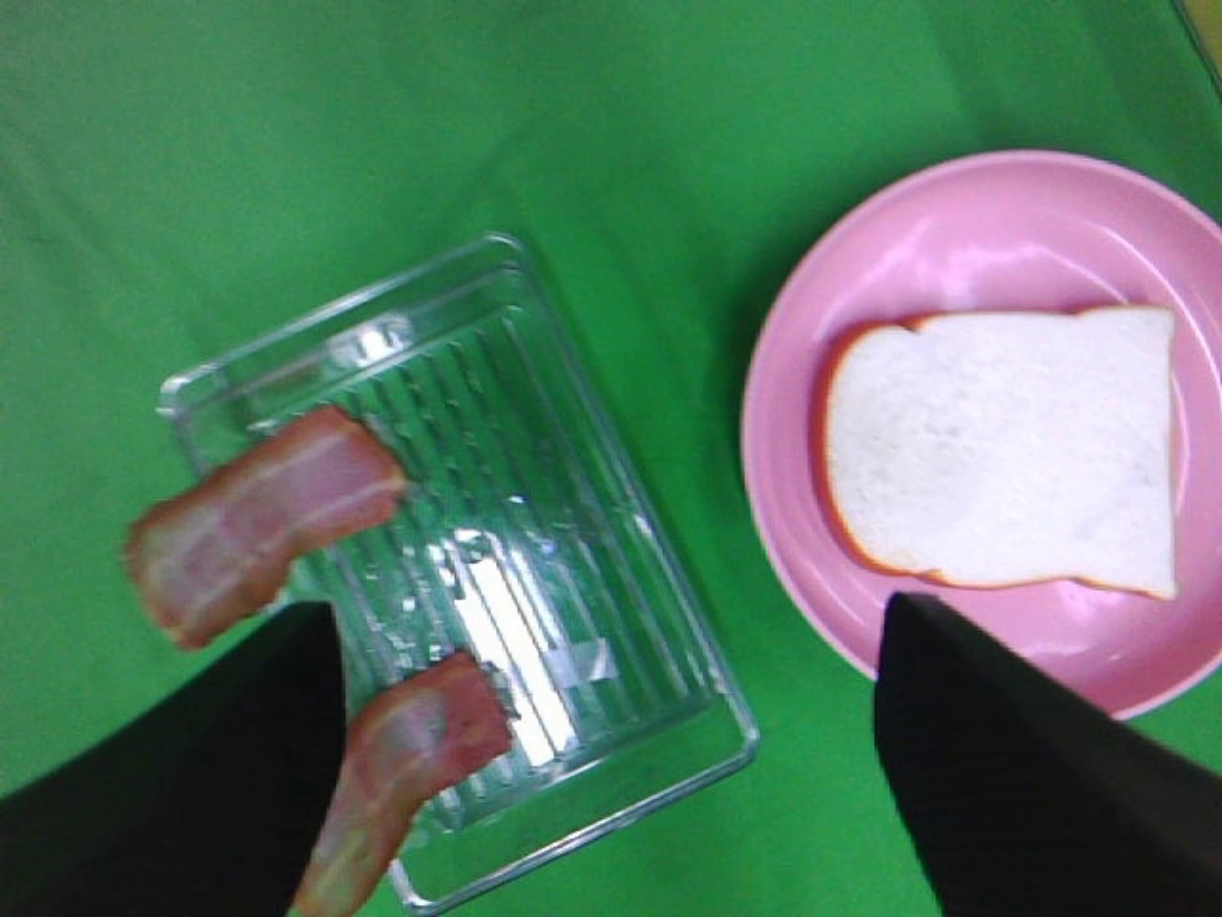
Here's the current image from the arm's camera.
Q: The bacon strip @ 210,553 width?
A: Roughly 4.1 centimeters
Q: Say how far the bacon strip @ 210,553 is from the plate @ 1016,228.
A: Roughly 31.0 centimeters
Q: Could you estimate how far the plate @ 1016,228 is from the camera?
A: Roughly 36.2 centimeters
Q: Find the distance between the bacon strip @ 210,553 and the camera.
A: Roughly 29.7 centimeters
